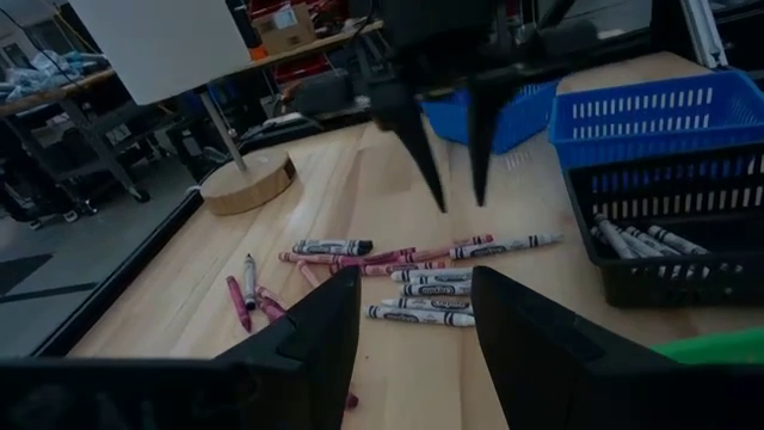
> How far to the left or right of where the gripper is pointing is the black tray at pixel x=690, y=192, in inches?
8.5 in to the right
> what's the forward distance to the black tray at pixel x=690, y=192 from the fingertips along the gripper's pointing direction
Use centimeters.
Roughly 17.6 cm
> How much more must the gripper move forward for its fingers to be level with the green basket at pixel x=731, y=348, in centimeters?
Roughly 3.5 cm
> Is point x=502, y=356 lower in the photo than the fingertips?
Yes
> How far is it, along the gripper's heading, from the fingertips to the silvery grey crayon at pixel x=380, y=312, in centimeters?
Roughly 16.0 cm
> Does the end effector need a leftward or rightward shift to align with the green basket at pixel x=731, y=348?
Right
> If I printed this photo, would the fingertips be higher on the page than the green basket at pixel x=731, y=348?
Yes
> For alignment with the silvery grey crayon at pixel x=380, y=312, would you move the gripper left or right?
Left
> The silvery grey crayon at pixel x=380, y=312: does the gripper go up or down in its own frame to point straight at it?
Down
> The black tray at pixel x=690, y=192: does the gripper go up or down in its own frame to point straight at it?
Down
